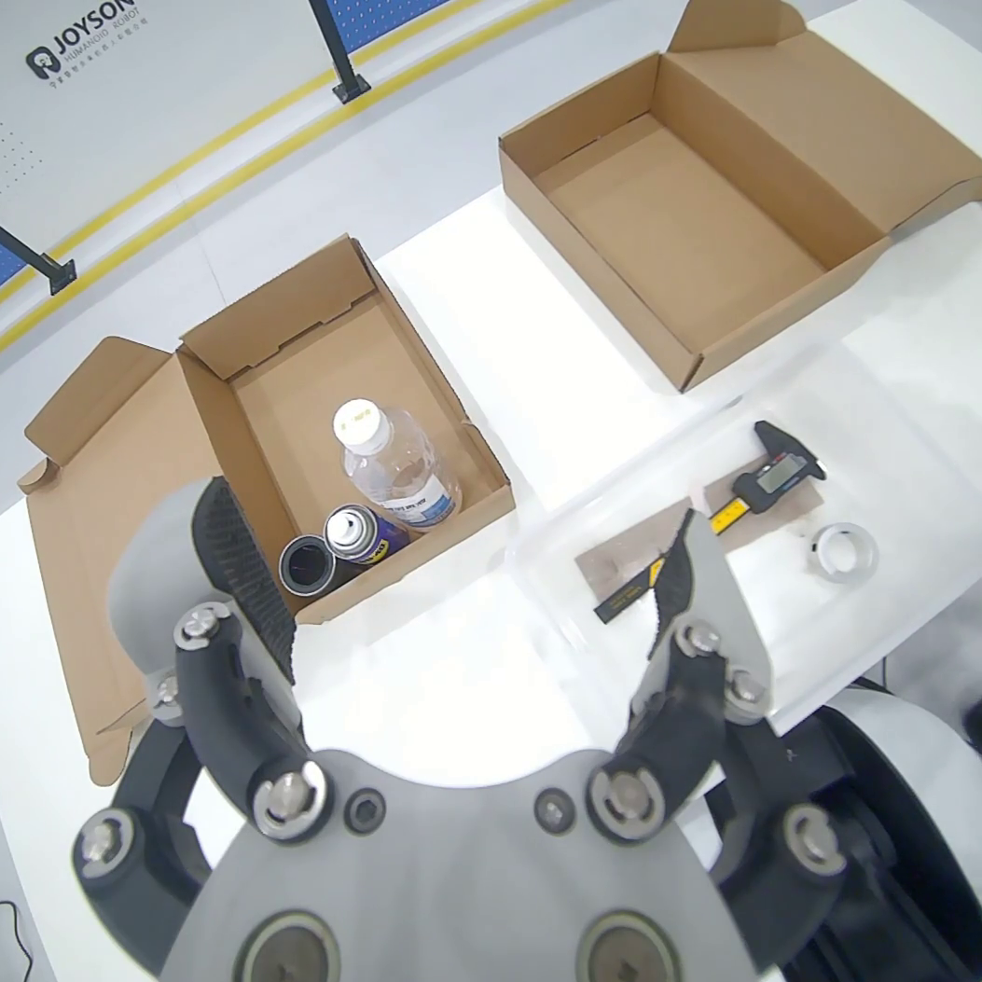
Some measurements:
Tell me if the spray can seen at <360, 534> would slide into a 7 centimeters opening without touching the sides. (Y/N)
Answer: Y.
